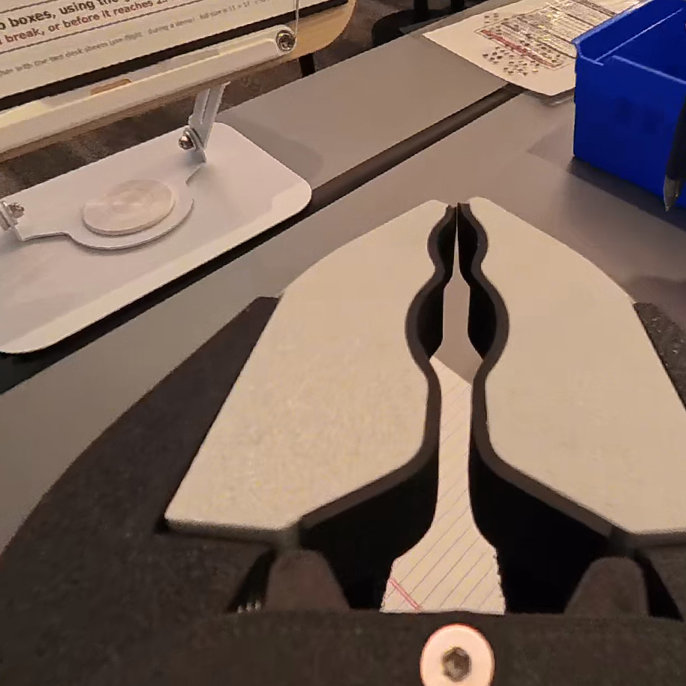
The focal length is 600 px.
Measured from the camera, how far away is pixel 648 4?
1.395 feet

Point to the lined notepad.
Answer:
(449, 528)

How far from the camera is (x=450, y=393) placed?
0.344 m

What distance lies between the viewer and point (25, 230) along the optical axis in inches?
18.52

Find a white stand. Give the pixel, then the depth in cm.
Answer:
(118, 224), 45.7 cm

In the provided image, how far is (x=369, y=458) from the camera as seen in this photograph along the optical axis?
7.5cm

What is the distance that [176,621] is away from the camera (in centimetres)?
6.5

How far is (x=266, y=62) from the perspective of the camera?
34.8 cm

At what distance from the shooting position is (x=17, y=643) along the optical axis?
0.216ft
